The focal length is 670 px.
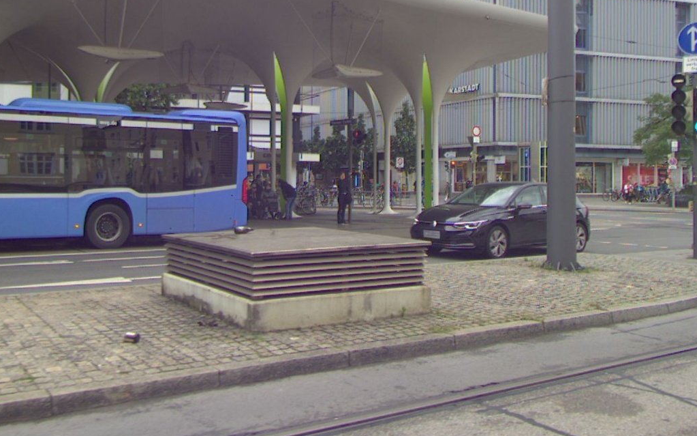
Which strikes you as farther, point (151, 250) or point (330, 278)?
point (151, 250)

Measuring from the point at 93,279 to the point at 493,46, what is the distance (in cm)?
2073

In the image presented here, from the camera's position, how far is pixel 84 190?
44.2 ft

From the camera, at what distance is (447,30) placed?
23275 mm

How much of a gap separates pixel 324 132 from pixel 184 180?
58.6m

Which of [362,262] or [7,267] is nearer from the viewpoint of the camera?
[362,262]

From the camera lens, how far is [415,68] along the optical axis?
82.8ft

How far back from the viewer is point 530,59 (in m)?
59.6

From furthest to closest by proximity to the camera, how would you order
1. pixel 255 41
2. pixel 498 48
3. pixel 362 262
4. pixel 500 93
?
1. pixel 500 93
2. pixel 498 48
3. pixel 255 41
4. pixel 362 262

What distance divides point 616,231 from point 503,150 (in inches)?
1668

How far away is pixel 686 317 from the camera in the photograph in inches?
298

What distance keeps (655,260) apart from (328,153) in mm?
62572

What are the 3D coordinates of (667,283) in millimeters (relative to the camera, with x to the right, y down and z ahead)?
(3909, 752, 8995)

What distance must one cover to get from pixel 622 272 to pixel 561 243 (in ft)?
3.52

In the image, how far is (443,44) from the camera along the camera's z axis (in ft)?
79.4

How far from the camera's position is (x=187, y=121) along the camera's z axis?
14824 mm

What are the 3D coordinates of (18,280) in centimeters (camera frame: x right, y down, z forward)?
(-428, 80, 833)

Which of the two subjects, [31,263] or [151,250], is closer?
[31,263]

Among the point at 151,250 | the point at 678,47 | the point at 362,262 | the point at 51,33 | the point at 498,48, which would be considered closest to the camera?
the point at 362,262

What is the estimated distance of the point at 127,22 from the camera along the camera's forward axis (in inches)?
863

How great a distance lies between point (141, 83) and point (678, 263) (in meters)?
33.7

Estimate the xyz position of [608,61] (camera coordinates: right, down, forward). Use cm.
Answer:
(2324, -1363, 6318)

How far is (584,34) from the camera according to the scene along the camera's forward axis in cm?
6278
